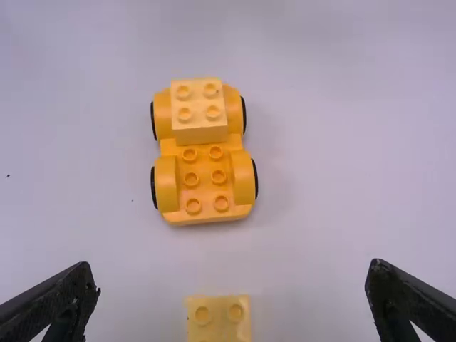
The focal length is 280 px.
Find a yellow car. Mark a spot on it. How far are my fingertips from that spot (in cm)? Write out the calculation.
Where the fingertips would meet: pixel (230, 276), depth ≈ 9.5 cm
Yellow car: pixel (205, 162), depth ≈ 16.9 cm
Forward = object depth − fingertip depth = 16.9 − 9.5 = 7.4 cm
Right of the fingertips ≈ -1.5 cm
Down from the fingertips ≈ -4.2 cm
Straight-line distance = √(forward² + right² + down²) = √(7.4² + (-1.5)² + (-4.2)²) = 8.6 cm
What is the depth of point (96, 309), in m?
0.152
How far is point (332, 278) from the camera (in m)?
0.166
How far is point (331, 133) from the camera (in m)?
0.209
